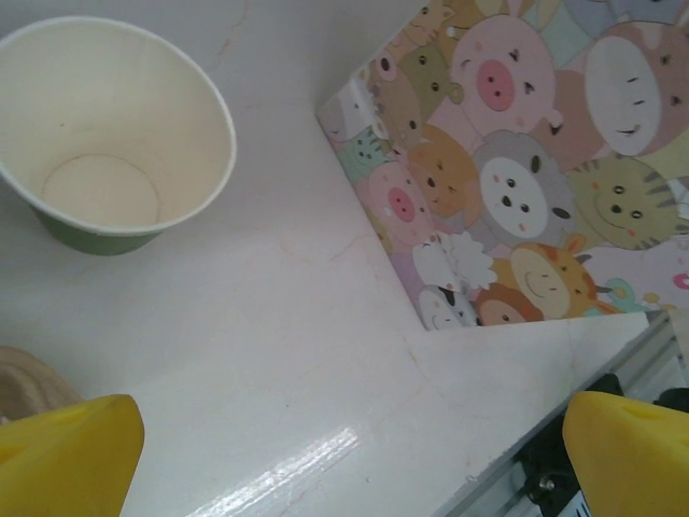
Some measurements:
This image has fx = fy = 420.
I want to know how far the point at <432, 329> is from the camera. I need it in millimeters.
Around 365 millimeters.
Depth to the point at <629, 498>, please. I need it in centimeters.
7.4 centimeters or so.
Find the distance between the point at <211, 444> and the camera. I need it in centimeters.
Somewhere near 25.7 centimeters.
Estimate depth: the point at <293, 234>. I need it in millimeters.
Close to 317 millimeters.
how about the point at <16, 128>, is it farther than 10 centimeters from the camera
Yes.
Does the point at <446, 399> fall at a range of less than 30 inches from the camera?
Yes.
